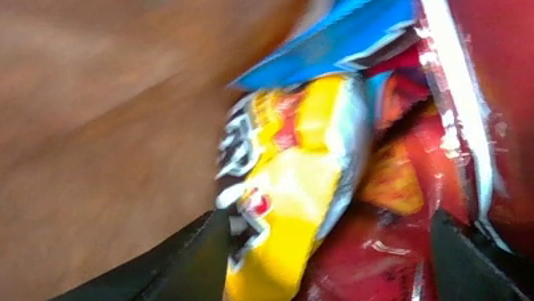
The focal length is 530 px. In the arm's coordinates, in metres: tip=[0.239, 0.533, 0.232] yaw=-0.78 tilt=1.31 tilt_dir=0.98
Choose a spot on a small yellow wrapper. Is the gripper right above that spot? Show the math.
Small yellow wrapper: at (296, 181)
Where the gripper would land: (373, 228)
Error right in the image ≈ -0.010 m
Error up in the image ≈ 0.010 m
Image right, in the arm's axes = (cos(yaw), sin(yaw)) = (cos(-0.78), sin(-0.78)) = (0.711, -0.703)
Image up, in the arm's axes = (-sin(yaw), cos(yaw)) = (0.703, 0.711)
Move = error right × image right + error up × image up = -0.010 × (0.711, -0.703) + 0.010 × (0.703, 0.711) = (0.000, 0.014) m
New position = tip + move = (0.239, 0.533) + (0.000, 0.014) = (0.239, 0.547) m
Distance to move = √(0.000² + 0.014²) = 0.014 m
Lined up (within 0.02 m)? 0.014 < 0.02, so yes
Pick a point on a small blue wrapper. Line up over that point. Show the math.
Small blue wrapper: at (348, 21)
Where the gripper would land: (373, 228)
Error right in the image ≈ 0.022 m (measured in the arm's xy plane; from this camera angle, the point appears left of the landing spot)
Error up in the image ≈ 0.043 m
Image right, in the arm's axes = (cos(yaw), sin(yaw)) = (cos(-0.78), sin(-0.78)) = (0.711, -0.703)
Image up, in the arm's axes = (-sin(yaw), cos(yaw)) = (0.703, 0.711)
Move = error right × image right + error up × image up = 0.022 × (0.711, -0.703) + 0.043 × (0.703, 0.711) = (0.046, 0.015) m
New position = tip + move = (0.239, 0.533) + (0.046, 0.015) = (0.285, 0.548) m
Distance to move = √(0.046² + 0.015²) = 0.048 m
Lined up already (within 0.02 m)? 0.048 ≥ 0.02, so no
